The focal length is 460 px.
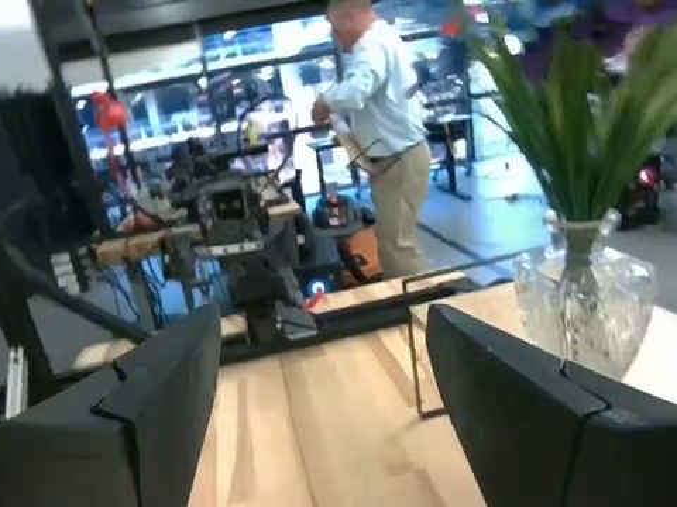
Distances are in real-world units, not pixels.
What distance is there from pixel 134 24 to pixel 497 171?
145.32 inches

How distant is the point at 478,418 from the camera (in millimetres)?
86

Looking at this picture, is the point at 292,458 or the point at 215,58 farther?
the point at 215,58

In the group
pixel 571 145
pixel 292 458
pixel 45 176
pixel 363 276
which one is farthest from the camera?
pixel 363 276

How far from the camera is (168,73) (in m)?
4.060

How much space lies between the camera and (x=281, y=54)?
422.0cm

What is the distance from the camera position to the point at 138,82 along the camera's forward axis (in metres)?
4.019

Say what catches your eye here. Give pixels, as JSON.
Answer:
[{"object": "person", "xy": [385, 141]}]

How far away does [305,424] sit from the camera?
22.45 inches

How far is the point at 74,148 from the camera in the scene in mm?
2148

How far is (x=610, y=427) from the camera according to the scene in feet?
0.193

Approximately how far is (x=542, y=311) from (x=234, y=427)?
0.407 m

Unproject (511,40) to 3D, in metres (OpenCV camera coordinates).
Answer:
(0.092, -0.116, 0.256)

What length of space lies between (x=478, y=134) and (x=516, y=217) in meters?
1.375

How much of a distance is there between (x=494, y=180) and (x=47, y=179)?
3805mm

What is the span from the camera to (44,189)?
72.13 inches

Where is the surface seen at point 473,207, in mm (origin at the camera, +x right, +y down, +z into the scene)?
(1213, -420, 4327)
